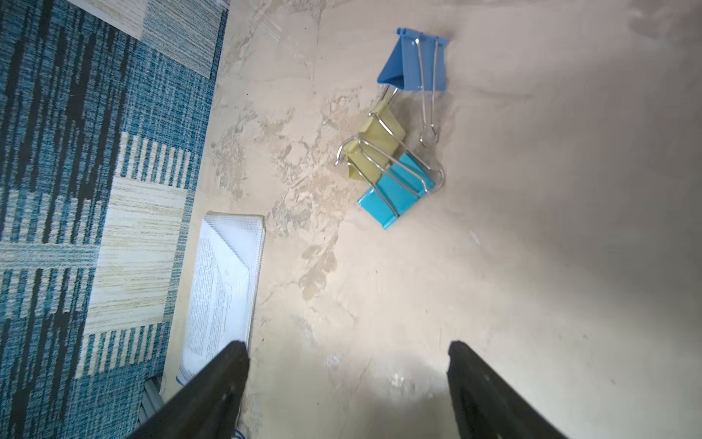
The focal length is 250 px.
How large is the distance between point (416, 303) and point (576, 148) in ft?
0.44

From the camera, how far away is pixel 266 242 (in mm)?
305

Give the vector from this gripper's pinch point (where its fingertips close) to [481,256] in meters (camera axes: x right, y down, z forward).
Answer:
(0.089, -0.026, 0.069)

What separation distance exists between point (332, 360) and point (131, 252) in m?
0.44

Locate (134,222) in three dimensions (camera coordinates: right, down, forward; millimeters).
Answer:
(-377, 9, 438)

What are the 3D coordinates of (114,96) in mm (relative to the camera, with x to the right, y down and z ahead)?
(-370, -179, 393)

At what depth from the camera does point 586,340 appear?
13.0 centimetres

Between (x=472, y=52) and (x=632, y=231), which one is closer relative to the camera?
(x=632, y=231)

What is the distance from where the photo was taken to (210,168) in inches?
16.46

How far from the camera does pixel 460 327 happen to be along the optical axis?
0.547 feet

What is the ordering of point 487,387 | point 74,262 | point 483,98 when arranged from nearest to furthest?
1. point 487,387
2. point 483,98
3. point 74,262

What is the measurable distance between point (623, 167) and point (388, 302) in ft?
0.52

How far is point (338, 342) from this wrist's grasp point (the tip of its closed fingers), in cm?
14.2

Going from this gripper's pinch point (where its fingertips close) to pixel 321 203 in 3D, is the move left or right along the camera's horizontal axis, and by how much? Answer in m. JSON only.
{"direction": "left", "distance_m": 0.026}

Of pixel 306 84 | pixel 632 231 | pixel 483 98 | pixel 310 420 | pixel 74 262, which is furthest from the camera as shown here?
pixel 74 262

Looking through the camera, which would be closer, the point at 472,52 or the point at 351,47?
the point at 472,52

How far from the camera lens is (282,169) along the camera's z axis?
0.30 m

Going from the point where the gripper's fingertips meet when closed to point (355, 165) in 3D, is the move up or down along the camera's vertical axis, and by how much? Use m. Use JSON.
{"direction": "up", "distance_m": 0.085}

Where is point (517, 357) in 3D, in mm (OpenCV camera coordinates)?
(102, 78, 147)

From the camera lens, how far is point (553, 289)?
0.461 ft

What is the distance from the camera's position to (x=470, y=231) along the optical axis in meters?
0.17

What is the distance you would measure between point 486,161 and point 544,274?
2.89 inches

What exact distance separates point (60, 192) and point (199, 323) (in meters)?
0.28

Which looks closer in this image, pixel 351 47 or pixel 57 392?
pixel 351 47

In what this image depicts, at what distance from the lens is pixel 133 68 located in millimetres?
404

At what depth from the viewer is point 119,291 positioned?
0.44 metres

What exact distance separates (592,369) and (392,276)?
120 mm
